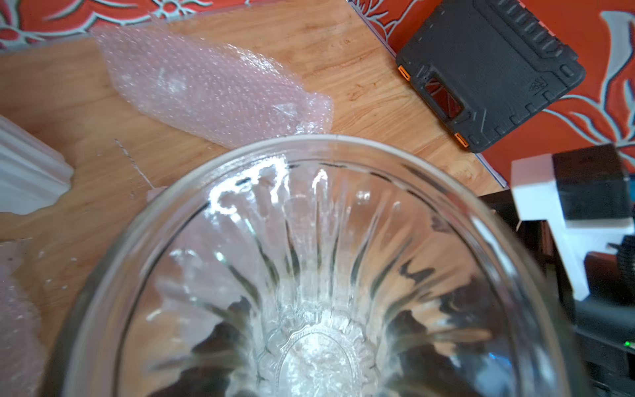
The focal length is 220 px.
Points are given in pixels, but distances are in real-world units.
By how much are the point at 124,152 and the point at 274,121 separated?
0.739ft

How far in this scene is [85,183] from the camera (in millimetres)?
290

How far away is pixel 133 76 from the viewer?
10.70 inches

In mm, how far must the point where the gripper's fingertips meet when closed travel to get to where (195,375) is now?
49

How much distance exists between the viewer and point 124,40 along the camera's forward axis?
271 millimetres

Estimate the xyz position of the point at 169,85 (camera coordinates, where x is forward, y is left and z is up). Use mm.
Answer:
(272, 186, 122)

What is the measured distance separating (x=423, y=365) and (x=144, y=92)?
1.215 ft

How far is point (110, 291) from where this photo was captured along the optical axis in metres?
0.07

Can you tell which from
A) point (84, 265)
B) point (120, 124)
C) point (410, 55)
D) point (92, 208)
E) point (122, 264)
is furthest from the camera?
point (410, 55)

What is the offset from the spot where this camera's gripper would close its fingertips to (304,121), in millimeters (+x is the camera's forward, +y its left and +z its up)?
(185, 21, 134)

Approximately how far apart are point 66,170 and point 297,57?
1.319 feet

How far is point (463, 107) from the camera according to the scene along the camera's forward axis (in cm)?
44.7

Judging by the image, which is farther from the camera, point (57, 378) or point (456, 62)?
point (456, 62)

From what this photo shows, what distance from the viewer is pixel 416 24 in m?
0.55

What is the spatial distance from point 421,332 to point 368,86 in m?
0.46

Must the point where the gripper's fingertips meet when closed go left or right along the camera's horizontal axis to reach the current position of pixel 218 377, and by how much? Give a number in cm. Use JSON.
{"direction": "left", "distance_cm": 3.7}

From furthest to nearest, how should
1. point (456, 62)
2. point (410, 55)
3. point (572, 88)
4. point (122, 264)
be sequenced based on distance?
point (410, 55)
point (456, 62)
point (572, 88)
point (122, 264)

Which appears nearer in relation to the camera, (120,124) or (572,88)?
(120,124)

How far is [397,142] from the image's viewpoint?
1.459ft

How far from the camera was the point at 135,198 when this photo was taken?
297 millimetres

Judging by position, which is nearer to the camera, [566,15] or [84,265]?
[84,265]

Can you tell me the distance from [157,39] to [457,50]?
50.4cm

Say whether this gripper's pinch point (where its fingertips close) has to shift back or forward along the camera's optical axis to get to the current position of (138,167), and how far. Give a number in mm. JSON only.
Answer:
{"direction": "forward", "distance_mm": 216}

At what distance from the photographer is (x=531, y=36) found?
0.37m

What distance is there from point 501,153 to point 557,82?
154 mm

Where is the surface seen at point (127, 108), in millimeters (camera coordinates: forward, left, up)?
(337, 293, 119)

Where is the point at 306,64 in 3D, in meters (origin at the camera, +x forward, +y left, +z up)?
(0.458, 0.030, 0.245)
